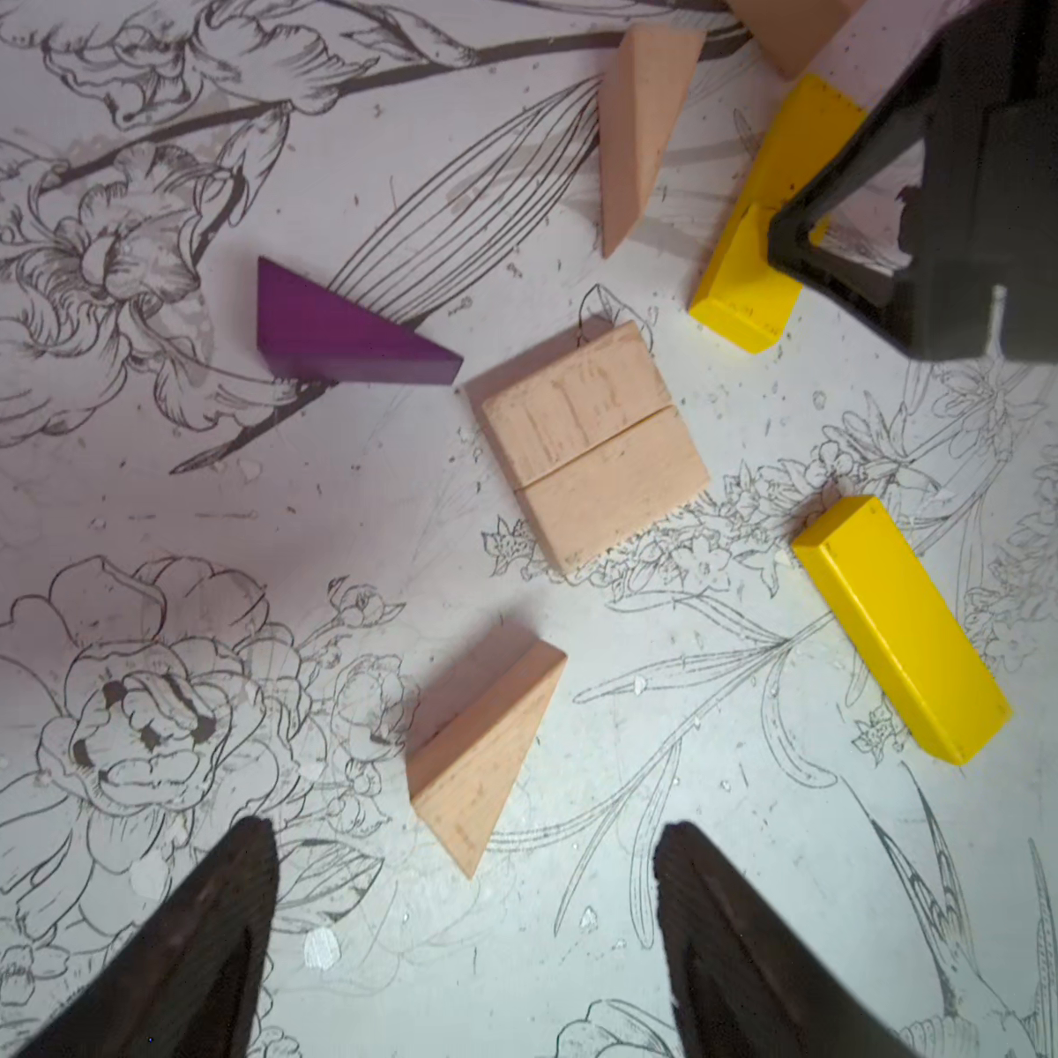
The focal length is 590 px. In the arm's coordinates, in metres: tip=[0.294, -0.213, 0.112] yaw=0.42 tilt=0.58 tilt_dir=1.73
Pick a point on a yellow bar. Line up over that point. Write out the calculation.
Yellow bar: pixel (854, 553)
Going straight down, the gripper lands at: (419, 711)
Offset right in the image ≈ 0.149 m
Offset up in the image ≈ 0.049 m
Image right, in the arm's axes = (cos(yaw), sin(yaw)) = (cos(0.42), sin(0.42)) = (0.913, 0.408)
Image up, in the arm's axes = (-sin(yaw), cos(yaw)) = (-0.408, 0.913)
Move = offset right × image right + offset up × image up = 0.149 × (0.913, 0.408) + 0.049 × (-0.408, 0.913) = (0.116, 0.106) m
Goal = tip + move = (0.294, -0.213) + (0.116, 0.106) = (0.410, -0.107) m
Distance to move = √(0.116² + 0.106²) = 0.157 m
Lined up already (within 0.02 m)? 0.157 ≥ 0.02, so no
